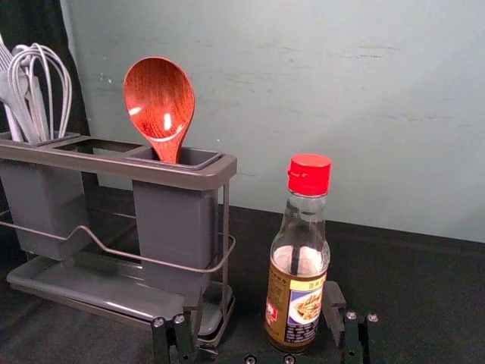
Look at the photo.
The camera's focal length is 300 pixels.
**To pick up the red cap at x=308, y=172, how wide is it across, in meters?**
0.029 meters.

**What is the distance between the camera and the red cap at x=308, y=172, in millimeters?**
200 millimeters.

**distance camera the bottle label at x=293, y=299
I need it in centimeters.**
22.8 centimeters.

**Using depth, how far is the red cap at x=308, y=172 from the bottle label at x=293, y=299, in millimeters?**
101 millimeters.

